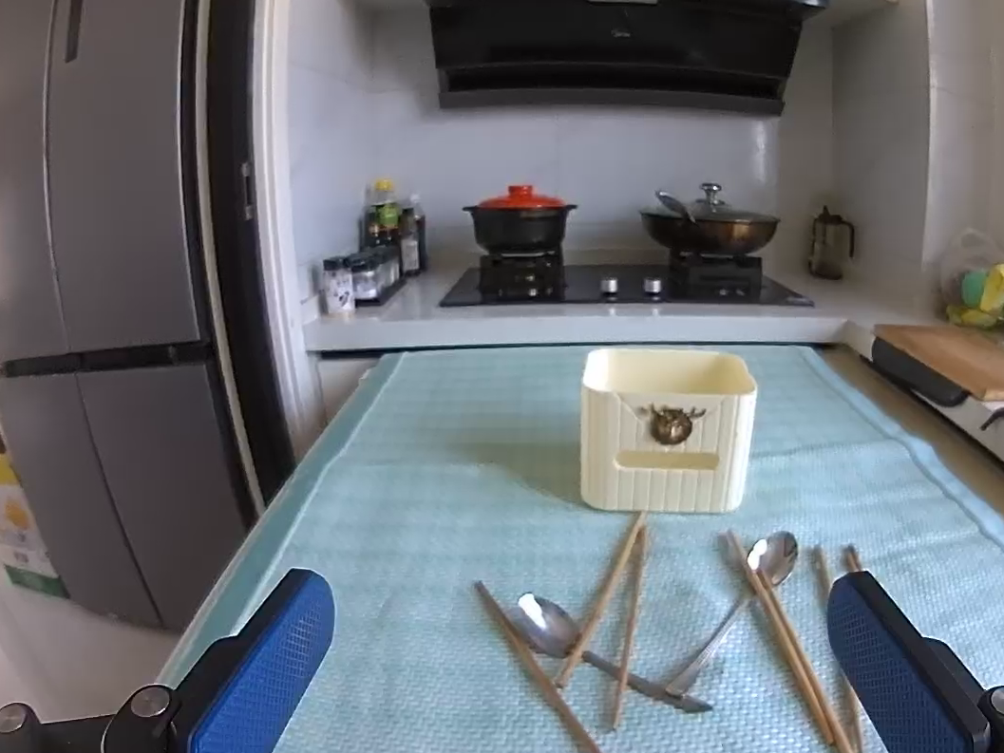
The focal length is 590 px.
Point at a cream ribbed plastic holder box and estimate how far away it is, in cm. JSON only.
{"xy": [665, 437], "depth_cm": 53.7}
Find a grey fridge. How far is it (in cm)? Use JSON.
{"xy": [85, 253], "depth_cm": 86.6}
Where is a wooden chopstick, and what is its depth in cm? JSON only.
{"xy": [517, 643], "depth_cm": 40.6}
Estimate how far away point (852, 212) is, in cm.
139.7
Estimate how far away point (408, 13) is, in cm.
128.5
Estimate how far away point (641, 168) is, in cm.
149.0
